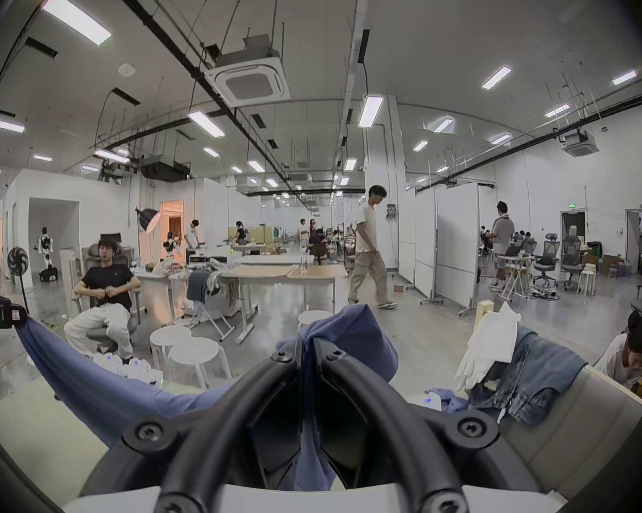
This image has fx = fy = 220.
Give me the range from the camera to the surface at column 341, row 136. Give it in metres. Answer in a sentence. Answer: The surface at column 341, row 136 lies at roughly 5.907m from the camera.
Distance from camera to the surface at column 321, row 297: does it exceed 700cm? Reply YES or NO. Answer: NO
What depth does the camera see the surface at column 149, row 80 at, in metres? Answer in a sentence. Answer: From where the picture was taken, the surface at column 149, row 80 is about 3.060m away.
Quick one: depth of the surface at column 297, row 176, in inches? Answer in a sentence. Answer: Measured from the camera, the surface at column 297, row 176 is 284.4in away.
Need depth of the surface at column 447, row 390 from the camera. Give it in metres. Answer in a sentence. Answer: The surface at column 447, row 390 has a depth from the camera of 0.686m.
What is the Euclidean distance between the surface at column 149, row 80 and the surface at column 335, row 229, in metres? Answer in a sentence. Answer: The 3D distance between the surface at column 149, row 80 and the surface at column 335, row 229 comes to 6.942m.
